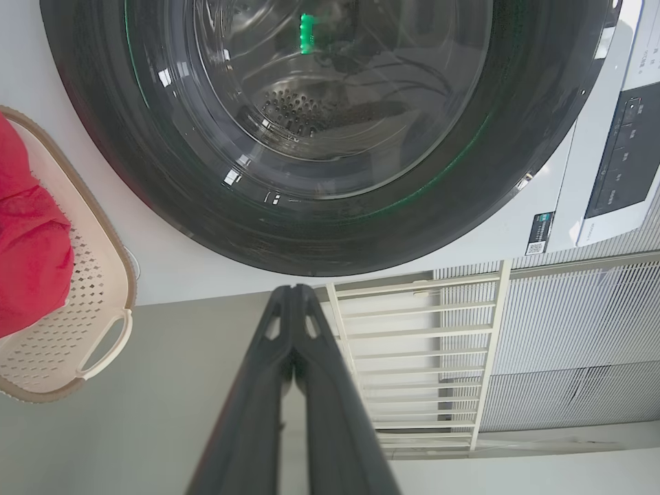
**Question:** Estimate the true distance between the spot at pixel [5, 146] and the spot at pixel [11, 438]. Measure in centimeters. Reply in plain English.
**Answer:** Best guess: 37.9 centimetres.

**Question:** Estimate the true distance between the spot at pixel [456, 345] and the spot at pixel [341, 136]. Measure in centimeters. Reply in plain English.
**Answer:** Best guess: 170.2 centimetres.

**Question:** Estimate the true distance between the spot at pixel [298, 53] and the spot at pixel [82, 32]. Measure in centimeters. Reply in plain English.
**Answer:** Best guess: 21.1 centimetres.

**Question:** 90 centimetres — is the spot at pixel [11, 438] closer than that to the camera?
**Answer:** Yes

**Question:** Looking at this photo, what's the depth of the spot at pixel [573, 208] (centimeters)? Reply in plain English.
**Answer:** Estimated at 45.4 centimetres.

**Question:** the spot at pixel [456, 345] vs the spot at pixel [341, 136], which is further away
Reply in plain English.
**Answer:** Probably the spot at pixel [456, 345].

